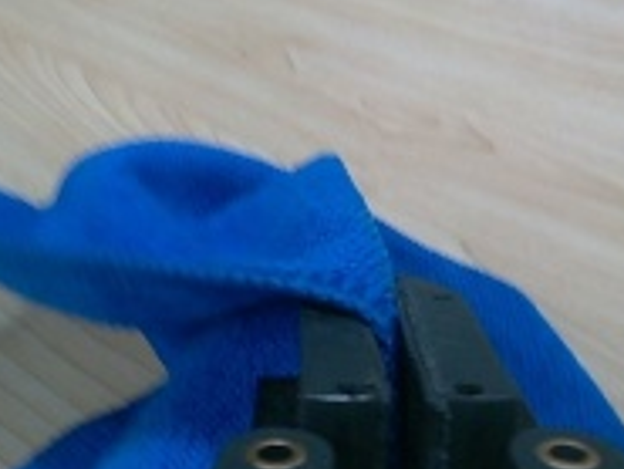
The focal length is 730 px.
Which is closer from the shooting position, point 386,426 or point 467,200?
point 386,426

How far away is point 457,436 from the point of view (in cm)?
7.5

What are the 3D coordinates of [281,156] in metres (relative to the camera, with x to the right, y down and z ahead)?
(-0.012, -0.030, 0.293)

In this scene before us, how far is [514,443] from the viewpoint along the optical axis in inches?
2.72

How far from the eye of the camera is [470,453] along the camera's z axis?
0.245 feet

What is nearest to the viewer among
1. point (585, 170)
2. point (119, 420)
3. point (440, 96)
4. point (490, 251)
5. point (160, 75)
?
point (119, 420)

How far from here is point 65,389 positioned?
22.4 cm

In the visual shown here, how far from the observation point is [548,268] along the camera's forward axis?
0.241m

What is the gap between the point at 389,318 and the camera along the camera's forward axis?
10.0 cm

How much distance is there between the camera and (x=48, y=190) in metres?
0.291

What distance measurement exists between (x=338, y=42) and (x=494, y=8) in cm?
7.6

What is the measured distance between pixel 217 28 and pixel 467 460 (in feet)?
1.054

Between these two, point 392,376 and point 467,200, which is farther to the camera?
point 467,200

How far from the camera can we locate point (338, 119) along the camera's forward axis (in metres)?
0.306

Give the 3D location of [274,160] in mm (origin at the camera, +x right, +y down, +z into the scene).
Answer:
(-15, -29, 292)

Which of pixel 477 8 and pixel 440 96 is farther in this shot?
pixel 477 8

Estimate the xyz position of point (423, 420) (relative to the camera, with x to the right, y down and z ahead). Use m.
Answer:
(0.012, 0.020, 0.079)

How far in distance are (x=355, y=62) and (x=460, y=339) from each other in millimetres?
261

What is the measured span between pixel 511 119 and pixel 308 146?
82mm

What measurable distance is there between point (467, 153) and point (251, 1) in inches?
6.22

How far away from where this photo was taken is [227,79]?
1.094 ft

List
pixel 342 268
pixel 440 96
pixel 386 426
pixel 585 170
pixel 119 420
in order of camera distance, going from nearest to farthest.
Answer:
pixel 386 426, pixel 342 268, pixel 119 420, pixel 585 170, pixel 440 96

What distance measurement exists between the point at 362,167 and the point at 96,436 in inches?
5.59
